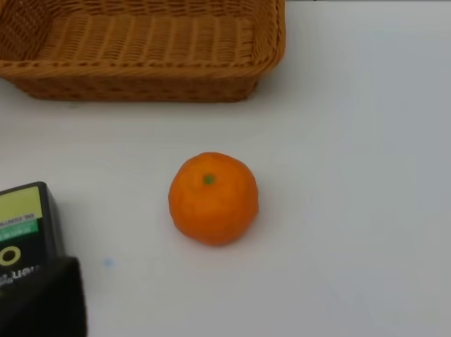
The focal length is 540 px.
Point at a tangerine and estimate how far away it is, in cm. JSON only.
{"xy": [214, 198], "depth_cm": 40.4}
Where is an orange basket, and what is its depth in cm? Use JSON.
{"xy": [129, 28], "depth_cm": 63.6}
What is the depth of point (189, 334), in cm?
38.9
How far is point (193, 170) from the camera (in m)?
0.418
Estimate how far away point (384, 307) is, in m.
0.403
